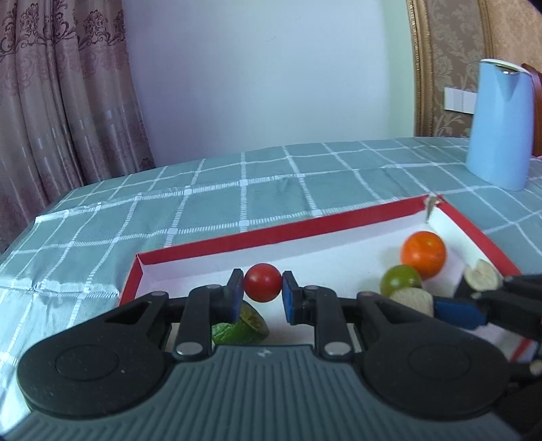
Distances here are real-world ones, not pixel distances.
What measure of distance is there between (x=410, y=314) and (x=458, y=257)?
0.642ft

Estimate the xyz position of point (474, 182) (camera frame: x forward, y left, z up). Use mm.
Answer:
(330, -376, 57)

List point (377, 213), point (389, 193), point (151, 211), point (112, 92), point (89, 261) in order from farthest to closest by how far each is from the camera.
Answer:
point (112, 92) > point (151, 211) > point (389, 193) > point (89, 261) > point (377, 213)

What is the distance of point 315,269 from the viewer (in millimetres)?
223

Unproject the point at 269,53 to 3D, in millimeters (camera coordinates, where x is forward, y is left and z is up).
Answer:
(876, -23, 654)

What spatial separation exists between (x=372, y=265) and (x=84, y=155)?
1.01 m

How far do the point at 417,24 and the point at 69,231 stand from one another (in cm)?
116.3

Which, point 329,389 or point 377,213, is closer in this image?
point 329,389

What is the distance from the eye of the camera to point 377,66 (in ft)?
2.66

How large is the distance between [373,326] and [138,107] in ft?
4.37

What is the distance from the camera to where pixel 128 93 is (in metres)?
1.01

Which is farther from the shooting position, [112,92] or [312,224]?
[112,92]

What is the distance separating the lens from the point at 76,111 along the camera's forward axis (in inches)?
27.17

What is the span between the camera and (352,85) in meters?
0.88

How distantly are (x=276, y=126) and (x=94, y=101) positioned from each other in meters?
0.83

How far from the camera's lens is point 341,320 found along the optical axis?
74 millimetres

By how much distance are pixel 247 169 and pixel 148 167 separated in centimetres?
97.5

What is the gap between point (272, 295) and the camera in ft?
0.46

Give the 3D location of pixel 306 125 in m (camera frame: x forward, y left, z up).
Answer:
(1.013, -0.182, 0.378)

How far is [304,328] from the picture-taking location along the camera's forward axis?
0.17 meters

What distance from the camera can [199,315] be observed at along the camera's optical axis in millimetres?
78

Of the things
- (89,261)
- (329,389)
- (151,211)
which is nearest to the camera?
(329,389)

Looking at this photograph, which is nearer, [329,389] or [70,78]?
[329,389]
